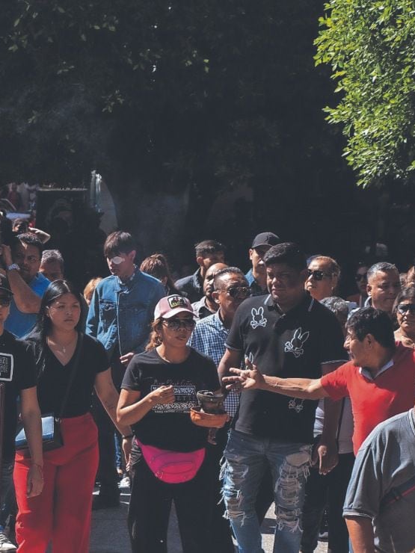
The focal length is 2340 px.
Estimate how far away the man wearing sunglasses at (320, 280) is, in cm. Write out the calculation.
Endpoints: (320, 255), (320, 300)
Real size ~ 32.4 cm
Size in the image = 300 - 255 = 45 px
Depth = focal length * real size / size in the image = 2340 * 32.4 / 45 = 1684.8 cm
